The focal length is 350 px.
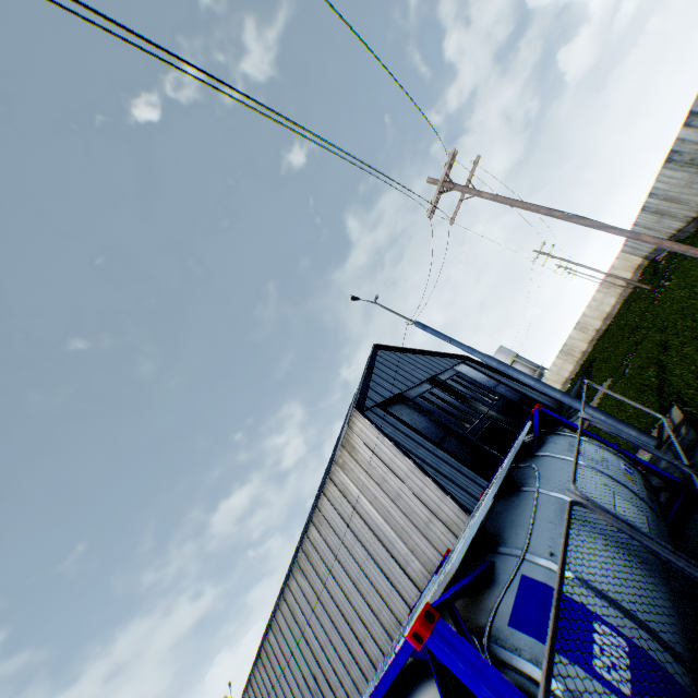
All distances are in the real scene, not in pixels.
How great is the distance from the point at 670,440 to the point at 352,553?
19086 millimetres

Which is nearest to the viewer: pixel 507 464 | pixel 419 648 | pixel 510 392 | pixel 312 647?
pixel 419 648

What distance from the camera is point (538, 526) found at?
4.62 m

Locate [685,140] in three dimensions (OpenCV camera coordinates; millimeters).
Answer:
(12480, -7747, 12945)

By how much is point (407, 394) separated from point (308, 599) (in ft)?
56.0

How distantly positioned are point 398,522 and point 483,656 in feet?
59.8

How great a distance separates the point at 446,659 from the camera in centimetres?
271

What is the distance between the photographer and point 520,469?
6.37 m

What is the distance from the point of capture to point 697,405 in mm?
8508

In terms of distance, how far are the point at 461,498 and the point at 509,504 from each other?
1422cm

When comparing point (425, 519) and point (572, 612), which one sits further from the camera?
point (425, 519)

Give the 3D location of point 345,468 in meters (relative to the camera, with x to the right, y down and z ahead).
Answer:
(-0.25, 7.81, 22.83)

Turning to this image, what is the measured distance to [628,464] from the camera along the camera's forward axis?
7.06m

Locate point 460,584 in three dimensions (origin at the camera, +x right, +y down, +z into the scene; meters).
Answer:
(1.11, 2.33, 3.46)

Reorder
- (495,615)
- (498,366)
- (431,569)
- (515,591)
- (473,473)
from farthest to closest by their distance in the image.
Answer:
(473,473) → (431,569) → (498,366) → (515,591) → (495,615)

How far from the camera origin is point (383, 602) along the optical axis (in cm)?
2061

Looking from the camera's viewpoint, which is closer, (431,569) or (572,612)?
(572,612)

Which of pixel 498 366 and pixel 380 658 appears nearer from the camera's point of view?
pixel 498 366

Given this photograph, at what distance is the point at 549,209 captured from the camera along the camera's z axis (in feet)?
35.3

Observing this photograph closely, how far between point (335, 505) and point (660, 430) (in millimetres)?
18784

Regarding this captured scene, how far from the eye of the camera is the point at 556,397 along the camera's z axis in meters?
10.6

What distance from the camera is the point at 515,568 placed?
3.89 meters

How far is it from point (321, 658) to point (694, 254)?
31483 millimetres
